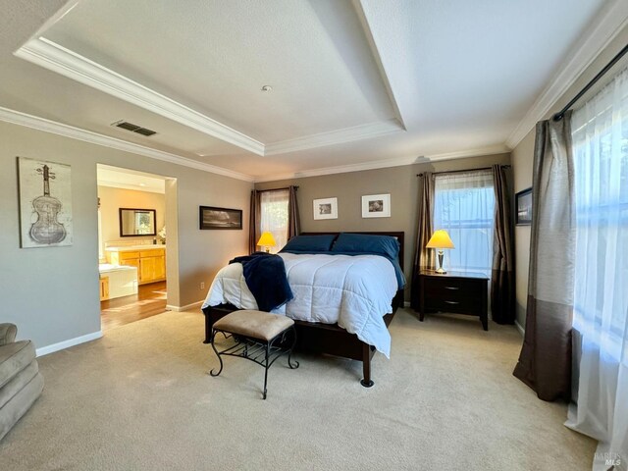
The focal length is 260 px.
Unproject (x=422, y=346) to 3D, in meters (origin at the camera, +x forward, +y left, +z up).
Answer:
(2.82, -1.17, -1.20)

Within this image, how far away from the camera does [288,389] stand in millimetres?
2080

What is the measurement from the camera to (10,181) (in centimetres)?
253

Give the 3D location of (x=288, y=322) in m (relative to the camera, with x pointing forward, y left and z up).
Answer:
(2.25, 0.22, -0.75)

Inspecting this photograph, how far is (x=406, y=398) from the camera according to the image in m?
1.95

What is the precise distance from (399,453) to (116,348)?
2953 millimetres

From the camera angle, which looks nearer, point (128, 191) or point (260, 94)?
point (260, 94)

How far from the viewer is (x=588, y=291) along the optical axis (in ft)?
5.56

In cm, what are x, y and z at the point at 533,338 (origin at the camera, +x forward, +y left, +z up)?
(206, -173, -81)

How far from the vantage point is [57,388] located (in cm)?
210

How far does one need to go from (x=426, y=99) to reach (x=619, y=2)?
46.6 inches

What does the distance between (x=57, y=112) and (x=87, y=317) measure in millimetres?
2228

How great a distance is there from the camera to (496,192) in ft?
11.7

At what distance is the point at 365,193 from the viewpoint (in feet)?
15.1

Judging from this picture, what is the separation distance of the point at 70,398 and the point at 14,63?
2411 mm

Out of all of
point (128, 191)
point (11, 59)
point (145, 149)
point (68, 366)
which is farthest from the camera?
point (128, 191)

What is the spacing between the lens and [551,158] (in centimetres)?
192

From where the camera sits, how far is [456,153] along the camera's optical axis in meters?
3.88

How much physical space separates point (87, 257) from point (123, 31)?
2.59 metres

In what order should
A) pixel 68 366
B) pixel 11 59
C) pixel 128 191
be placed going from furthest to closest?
pixel 128 191 > pixel 68 366 > pixel 11 59

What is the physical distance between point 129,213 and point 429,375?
706 cm

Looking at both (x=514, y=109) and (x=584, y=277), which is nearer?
(x=584, y=277)

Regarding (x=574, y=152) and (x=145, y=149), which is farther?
(x=145, y=149)
